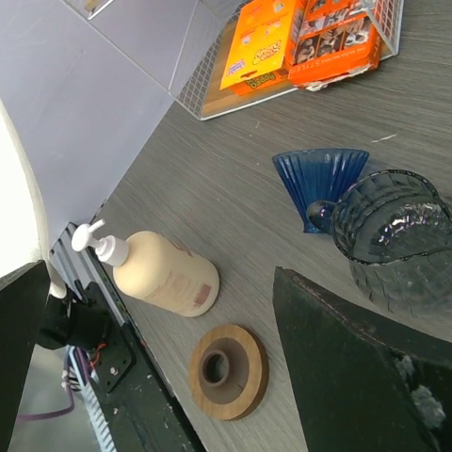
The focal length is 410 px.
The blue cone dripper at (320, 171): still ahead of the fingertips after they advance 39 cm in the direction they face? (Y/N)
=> N
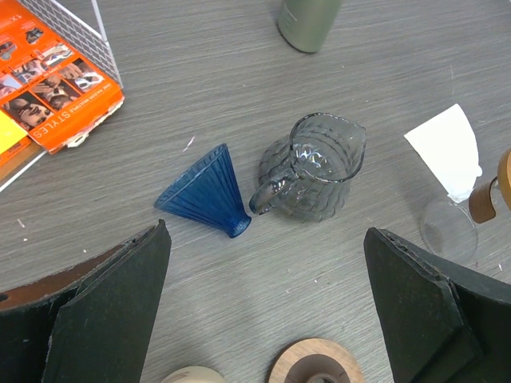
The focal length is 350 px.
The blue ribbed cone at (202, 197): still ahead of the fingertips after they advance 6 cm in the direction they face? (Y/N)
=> Y
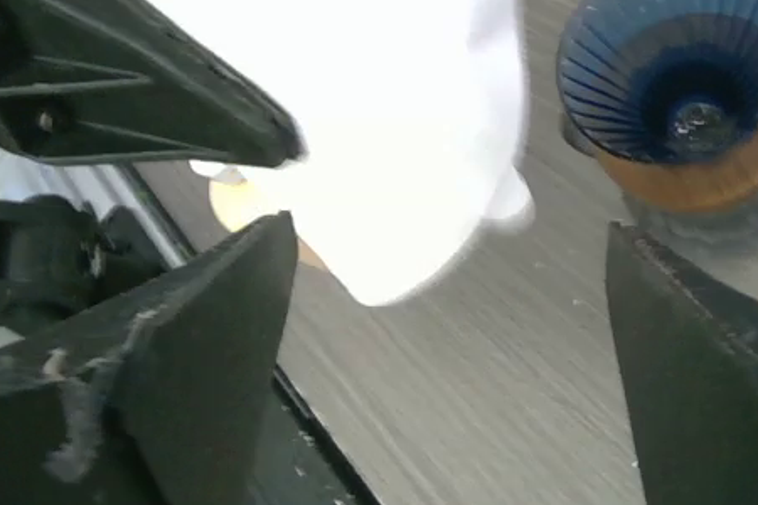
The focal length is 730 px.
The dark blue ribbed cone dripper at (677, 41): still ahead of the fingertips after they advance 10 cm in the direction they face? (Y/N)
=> Y
